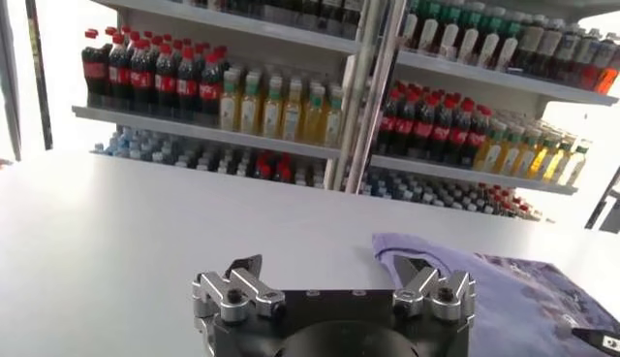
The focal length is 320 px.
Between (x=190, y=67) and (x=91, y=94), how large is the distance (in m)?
0.34

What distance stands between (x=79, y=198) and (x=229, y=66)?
86.3cm

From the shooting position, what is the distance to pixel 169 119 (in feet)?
3.49

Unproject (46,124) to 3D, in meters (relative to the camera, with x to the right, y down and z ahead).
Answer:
(-0.792, -0.177, 0.952)

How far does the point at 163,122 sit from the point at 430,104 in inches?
35.97

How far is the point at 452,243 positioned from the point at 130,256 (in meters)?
0.46

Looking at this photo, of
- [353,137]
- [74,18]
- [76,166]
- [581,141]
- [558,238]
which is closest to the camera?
[76,166]

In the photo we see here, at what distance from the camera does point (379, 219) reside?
0.54 meters

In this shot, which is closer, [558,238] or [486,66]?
[558,238]

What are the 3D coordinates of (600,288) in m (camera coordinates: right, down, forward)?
(0.444, 0.160, 0.485)

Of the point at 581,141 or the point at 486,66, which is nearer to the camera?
the point at 486,66

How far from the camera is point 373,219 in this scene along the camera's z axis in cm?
54.0

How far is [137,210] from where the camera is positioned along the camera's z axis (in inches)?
17.18

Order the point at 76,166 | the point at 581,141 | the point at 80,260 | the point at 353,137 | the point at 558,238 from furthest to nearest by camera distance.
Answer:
1. the point at 581,141
2. the point at 353,137
3. the point at 558,238
4. the point at 76,166
5. the point at 80,260

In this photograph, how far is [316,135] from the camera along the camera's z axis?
1.13m

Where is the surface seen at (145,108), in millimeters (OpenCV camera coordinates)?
(-544, -250, 1054)

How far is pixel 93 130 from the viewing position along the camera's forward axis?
1.26 m

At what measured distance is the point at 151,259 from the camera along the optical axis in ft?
1.17

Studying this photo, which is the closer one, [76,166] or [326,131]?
[76,166]

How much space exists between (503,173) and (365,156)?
59.8cm

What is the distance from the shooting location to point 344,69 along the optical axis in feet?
4.52

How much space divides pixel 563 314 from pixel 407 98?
34.62 inches

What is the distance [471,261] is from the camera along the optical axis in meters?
0.42
